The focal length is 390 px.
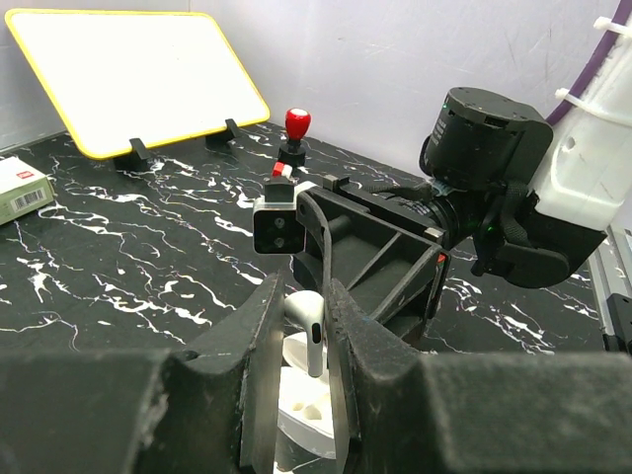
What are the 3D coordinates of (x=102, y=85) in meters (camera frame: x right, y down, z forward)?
(-0.260, -0.194, 0.483)

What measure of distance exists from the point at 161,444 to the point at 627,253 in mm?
684

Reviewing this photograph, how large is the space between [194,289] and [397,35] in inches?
18.56

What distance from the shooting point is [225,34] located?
680 mm

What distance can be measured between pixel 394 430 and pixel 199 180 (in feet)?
1.594

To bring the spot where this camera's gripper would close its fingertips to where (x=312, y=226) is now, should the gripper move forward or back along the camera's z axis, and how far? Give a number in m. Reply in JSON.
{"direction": "forward", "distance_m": 0.097}

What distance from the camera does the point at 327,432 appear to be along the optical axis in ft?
0.521

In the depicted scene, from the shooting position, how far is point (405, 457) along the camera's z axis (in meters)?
0.039

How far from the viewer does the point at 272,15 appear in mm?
630

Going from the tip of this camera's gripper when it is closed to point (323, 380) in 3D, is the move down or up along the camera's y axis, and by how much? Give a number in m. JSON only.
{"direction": "down", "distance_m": 0.044}

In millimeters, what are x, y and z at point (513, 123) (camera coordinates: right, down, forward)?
(127, -72, 238)

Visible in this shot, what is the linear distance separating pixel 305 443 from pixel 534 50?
570mm

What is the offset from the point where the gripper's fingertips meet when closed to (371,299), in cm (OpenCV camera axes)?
(3.3, 1.1, 4.2)

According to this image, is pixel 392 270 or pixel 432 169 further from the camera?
pixel 432 169

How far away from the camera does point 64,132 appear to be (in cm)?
53.8

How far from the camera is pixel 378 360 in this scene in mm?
74

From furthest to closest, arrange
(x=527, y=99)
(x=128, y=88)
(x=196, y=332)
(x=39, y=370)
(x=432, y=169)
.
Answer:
(x=527, y=99) > (x=128, y=88) > (x=196, y=332) > (x=432, y=169) > (x=39, y=370)

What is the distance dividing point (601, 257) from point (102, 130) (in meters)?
0.666

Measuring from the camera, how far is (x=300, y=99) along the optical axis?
683 mm

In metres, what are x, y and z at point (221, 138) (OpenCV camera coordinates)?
(-0.131, -0.152, 0.581)

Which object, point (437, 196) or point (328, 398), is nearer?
point (328, 398)

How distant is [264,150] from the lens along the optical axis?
0.593m

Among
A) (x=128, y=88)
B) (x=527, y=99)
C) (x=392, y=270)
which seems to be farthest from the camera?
(x=527, y=99)

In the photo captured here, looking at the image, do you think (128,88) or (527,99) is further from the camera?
(527,99)

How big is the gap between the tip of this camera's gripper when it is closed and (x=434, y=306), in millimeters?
116

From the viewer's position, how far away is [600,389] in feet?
0.105

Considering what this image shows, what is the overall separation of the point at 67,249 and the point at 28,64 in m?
0.291
